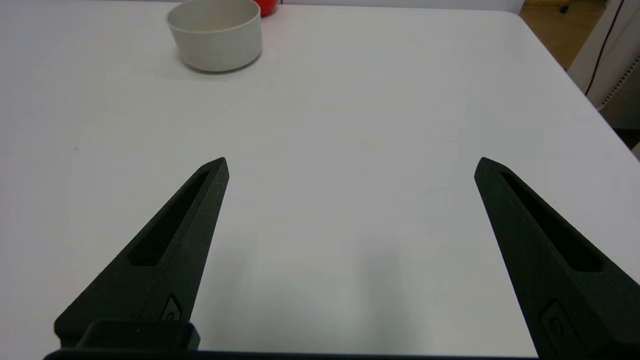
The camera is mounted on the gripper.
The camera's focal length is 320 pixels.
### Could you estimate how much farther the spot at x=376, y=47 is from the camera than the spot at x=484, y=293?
It's 0.229 m deeper.

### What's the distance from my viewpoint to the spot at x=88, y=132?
Approximately 0.304 m.

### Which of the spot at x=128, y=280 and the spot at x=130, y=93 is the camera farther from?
The spot at x=130, y=93 is the more distant one.

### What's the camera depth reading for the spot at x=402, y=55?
That's 0.417 m.

